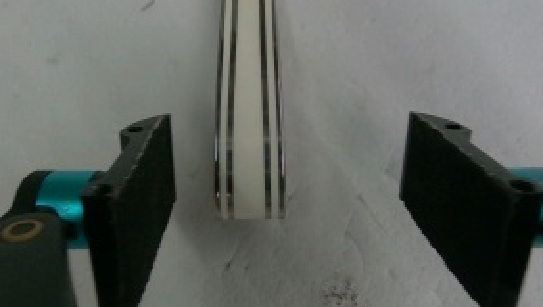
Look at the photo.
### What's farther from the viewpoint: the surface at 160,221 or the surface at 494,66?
the surface at 494,66

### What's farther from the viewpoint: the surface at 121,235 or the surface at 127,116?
the surface at 127,116

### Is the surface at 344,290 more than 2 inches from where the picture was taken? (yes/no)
yes

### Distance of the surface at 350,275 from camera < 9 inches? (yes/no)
yes

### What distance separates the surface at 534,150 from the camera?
4.9 inches

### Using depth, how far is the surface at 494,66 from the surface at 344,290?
3.1 inches

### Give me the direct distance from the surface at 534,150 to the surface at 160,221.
4.2 inches

